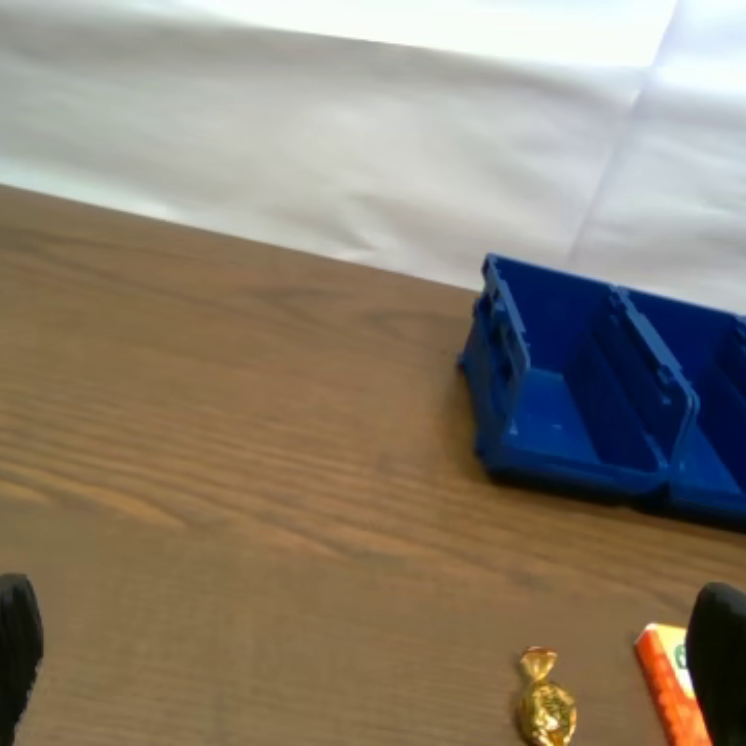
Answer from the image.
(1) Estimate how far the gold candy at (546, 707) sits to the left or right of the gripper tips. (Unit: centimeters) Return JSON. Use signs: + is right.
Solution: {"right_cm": 7.1}
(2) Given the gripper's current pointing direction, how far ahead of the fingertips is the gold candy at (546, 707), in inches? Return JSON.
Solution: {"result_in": 4.5}
